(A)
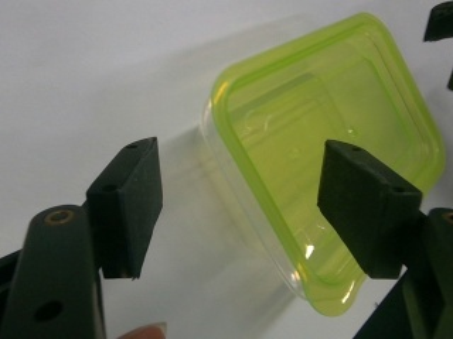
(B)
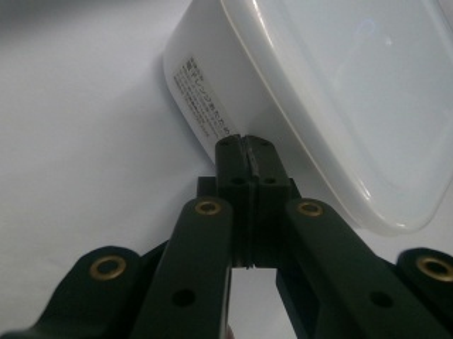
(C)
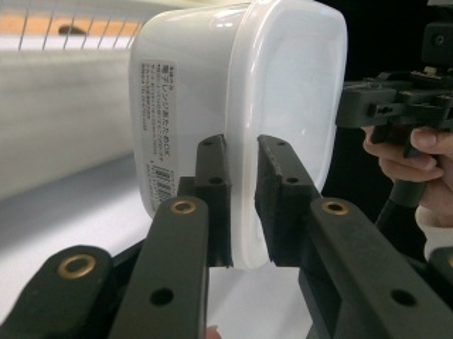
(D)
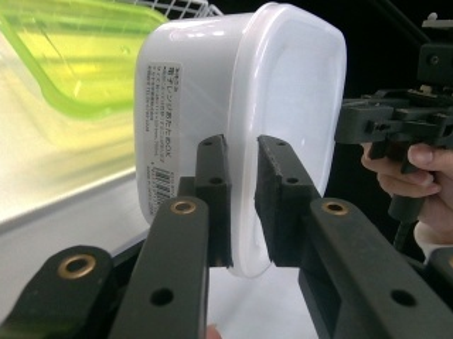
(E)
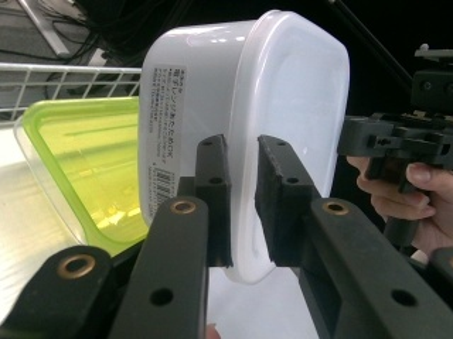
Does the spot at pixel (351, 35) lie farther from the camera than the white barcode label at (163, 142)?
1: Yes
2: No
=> 1
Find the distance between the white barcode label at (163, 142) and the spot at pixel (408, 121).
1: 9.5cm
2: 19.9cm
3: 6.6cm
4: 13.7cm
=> 2
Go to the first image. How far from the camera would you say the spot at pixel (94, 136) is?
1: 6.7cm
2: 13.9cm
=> 2
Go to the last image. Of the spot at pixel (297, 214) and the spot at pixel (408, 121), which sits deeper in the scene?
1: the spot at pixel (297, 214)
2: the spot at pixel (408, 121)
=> 2
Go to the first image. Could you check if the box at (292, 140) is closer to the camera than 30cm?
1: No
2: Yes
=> 2
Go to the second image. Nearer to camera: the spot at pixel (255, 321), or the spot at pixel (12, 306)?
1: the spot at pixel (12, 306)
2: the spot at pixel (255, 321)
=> 1
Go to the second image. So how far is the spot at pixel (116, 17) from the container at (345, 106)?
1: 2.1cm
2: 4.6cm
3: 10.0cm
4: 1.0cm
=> 3
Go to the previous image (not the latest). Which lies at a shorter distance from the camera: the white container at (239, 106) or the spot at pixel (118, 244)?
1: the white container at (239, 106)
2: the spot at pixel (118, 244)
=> 1
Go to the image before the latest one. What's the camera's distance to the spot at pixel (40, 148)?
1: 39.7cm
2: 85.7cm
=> 1
